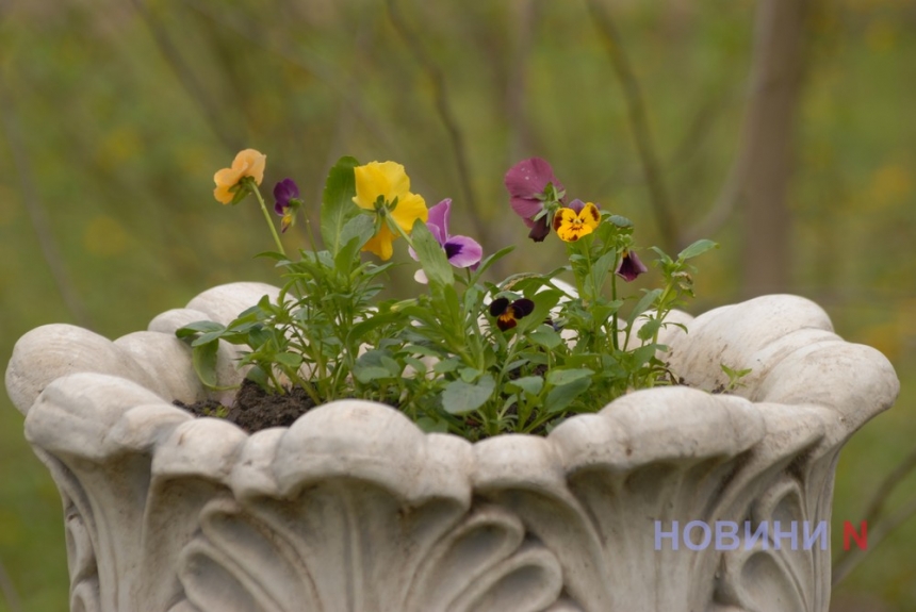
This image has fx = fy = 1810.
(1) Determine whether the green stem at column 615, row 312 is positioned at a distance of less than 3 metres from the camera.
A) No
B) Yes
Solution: B)
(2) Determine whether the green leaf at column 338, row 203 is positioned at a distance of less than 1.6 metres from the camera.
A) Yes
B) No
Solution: A)
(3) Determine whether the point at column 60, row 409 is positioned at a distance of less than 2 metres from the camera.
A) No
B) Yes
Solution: B)
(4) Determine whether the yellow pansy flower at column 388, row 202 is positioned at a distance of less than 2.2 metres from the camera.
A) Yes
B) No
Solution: A)
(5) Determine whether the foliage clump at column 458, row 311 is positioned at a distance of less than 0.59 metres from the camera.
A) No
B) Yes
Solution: A)
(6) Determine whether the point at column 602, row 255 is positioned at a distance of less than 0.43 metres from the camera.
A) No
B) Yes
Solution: A)
